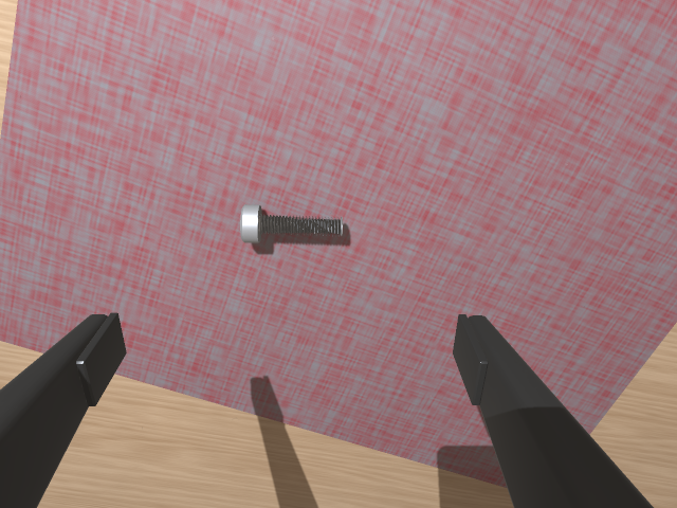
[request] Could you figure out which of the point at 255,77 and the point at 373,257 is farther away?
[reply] The point at 373,257
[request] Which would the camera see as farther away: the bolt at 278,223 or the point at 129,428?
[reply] The point at 129,428
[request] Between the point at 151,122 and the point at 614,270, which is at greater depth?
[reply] The point at 614,270
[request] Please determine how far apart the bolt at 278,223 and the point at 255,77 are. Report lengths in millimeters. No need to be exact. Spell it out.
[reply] Sixty-nine millimetres
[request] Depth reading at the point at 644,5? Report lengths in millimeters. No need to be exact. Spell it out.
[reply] Two hundred sixteen millimetres
